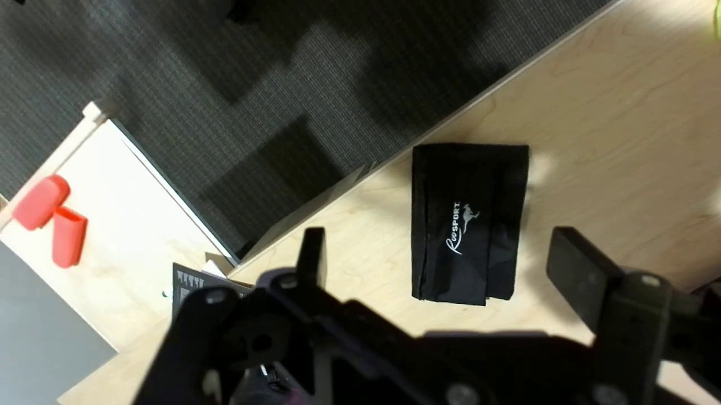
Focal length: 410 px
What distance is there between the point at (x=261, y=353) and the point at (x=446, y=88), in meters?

Best guess: 1.104 m.

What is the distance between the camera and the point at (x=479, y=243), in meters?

It's about 0.409 m away.

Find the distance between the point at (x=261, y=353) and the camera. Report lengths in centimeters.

It's about 11.5 cm away.

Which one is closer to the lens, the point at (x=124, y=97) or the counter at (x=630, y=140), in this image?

That's the counter at (x=630, y=140).

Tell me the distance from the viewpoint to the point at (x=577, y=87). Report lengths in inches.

The point at (x=577, y=87) sits about 13.7 in away.

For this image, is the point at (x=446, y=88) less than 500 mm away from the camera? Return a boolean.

false

